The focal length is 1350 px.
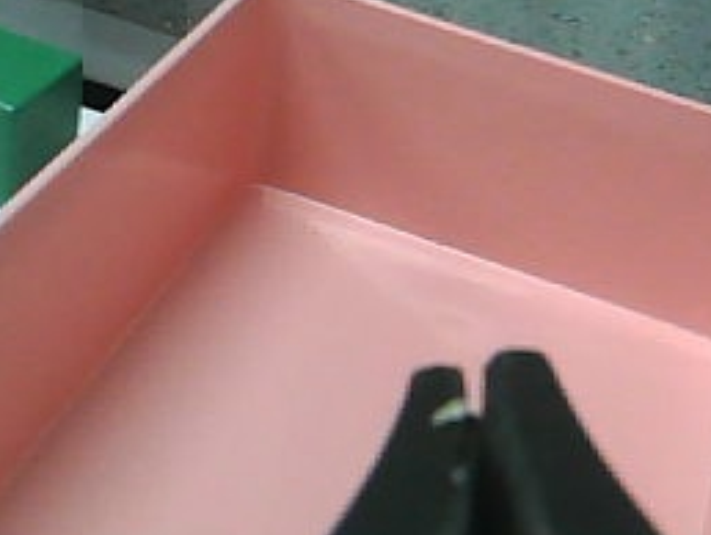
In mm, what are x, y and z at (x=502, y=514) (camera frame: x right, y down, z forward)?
(10, 16, 91)

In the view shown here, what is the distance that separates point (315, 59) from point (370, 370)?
128 mm

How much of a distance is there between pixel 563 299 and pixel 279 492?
0.534 ft

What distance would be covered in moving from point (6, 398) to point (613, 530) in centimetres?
36.5

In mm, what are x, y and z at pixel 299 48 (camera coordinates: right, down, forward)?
(-23, -88, 547)

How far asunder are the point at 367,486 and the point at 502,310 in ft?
1.52

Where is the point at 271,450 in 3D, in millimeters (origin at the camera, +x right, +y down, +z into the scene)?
(-28, 61, 475)

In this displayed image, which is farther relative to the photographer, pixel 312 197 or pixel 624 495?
pixel 312 197

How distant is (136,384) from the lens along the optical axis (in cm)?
48.9

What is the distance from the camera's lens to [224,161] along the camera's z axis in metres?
0.54

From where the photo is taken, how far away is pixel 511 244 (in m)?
0.57

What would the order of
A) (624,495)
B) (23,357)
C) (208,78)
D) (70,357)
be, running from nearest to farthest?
(624,495) < (23,357) < (70,357) < (208,78)

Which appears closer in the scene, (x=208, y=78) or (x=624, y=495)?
(x=624, y=495)

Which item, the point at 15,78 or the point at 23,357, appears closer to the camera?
the point at 23,357

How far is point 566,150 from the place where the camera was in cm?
53.2

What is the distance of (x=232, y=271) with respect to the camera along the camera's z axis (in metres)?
0.54

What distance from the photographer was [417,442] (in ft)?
0.32

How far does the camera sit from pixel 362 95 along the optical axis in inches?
21.61

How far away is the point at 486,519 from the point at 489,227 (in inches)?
18.79

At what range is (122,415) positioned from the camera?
18.76 inches

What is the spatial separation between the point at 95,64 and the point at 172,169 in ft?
0.45

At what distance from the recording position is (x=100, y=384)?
19.13 inches

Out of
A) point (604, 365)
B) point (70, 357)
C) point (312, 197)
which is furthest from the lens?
point (312, 197)
